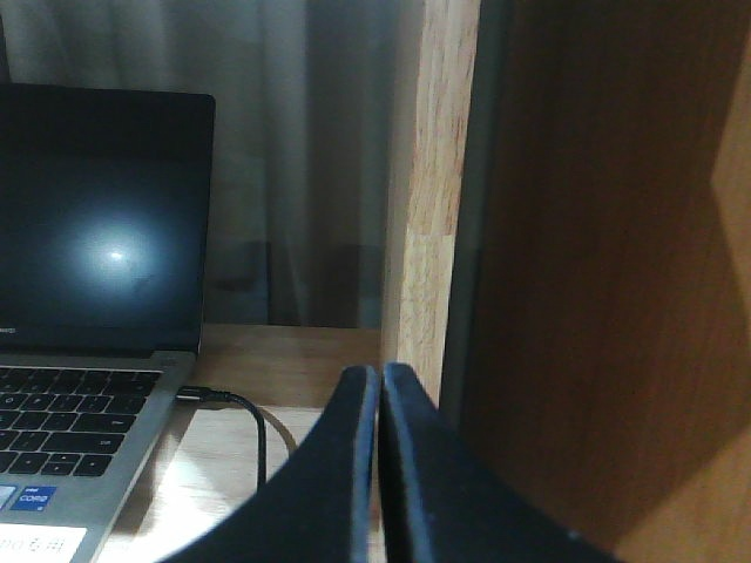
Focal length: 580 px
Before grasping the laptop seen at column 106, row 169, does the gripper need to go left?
yes
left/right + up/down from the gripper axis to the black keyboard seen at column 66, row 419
20.3 cm left / 16.8 cm down
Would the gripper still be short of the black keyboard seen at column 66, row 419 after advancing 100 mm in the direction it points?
yes
